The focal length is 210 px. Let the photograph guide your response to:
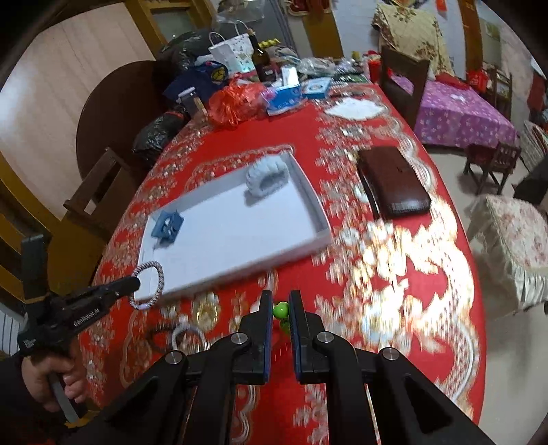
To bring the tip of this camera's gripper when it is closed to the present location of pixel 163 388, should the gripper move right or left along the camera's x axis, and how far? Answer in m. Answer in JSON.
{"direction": "left", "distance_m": 0.035}

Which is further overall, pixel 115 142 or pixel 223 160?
pixel 115 142

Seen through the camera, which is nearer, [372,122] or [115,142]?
[372,122]

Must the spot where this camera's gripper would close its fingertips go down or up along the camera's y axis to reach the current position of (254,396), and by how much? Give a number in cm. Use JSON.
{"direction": "down", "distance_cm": 14.6}

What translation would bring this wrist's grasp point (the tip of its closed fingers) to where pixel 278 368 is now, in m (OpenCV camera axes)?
(0.002, 0.110, 0.087)

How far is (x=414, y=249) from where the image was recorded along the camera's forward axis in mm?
241

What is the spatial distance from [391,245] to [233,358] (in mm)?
259

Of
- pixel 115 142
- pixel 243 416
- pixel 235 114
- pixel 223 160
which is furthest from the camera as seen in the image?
pixel 115 142

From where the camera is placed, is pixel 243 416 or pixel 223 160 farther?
pixel 223 160

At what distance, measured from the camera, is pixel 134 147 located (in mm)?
758

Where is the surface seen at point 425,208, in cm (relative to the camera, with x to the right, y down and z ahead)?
(22.2, -5.1, 25.2)

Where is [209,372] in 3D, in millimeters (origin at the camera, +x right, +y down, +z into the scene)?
(-20, 40, 54)

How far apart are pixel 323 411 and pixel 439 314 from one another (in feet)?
0.58

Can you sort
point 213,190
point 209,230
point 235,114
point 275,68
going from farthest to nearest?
point 275,68
point 235,114
point 213,190
point 209,230

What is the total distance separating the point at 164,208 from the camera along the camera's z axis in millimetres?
411

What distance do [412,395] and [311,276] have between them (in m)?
0.23

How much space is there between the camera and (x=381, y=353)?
6.2 cm

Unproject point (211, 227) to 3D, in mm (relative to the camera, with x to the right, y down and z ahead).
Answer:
(-116, -30, 371)

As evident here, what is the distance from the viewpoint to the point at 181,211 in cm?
42.7

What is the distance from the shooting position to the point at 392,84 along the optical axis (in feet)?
1.76

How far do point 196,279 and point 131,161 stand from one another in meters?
0.98

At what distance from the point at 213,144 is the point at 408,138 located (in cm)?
54.4

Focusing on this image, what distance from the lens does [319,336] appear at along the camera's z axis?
7.3 centimetres

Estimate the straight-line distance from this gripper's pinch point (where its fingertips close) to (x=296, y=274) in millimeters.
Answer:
150

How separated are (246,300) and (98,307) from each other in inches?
7.39

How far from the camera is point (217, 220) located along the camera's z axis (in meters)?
0.38

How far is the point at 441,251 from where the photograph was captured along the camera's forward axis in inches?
8.82
